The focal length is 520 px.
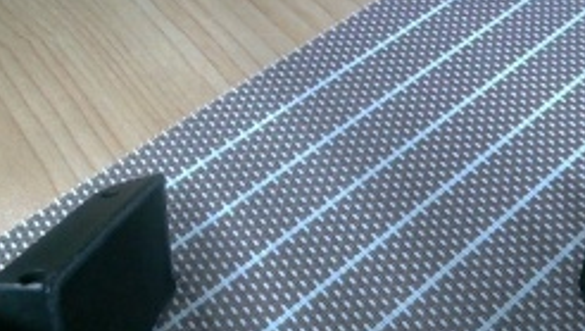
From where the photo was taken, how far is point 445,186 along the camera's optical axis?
0.109 meters

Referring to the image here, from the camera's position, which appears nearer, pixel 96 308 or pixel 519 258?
pixel 96 308

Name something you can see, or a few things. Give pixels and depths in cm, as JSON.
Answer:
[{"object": "striped placemat", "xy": [393, 172], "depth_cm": 11.1}]

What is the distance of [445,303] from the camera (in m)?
0.097

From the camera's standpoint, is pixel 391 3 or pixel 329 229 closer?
pixel 329 229

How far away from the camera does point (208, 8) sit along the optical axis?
0.139 metres

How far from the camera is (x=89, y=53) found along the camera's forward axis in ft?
0.439

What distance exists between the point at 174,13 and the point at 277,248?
0.072 metres

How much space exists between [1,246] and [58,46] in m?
0.054

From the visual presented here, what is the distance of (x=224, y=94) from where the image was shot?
0.125 m

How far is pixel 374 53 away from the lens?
128 mm

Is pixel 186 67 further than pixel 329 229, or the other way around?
pixel 186 67

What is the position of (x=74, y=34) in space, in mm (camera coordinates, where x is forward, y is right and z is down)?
(137, -56, -34)

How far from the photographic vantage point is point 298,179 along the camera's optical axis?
0.112 metres

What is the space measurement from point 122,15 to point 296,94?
0.053 m

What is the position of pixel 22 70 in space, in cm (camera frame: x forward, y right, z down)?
(13.2, -6.6, -2.3)

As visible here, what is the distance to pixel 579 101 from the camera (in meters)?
0.118

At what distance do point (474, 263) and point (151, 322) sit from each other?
61 mm
